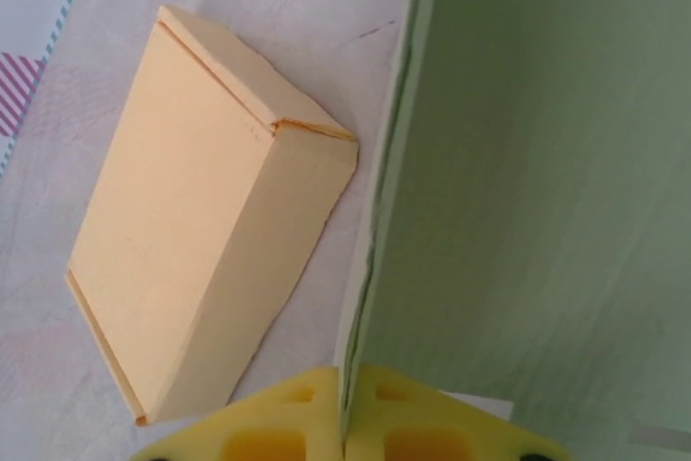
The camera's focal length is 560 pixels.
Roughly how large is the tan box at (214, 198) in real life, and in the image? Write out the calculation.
Real size ≈ 16.1 cm
Edge pixels: (133, 409), (267, 62)
Size in pixels = sqrt((267 - 133)^2 + (409 - 62)^2) = 372 px
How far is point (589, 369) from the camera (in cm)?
13.4
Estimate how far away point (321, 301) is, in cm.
22.6
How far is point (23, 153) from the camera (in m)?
0.455
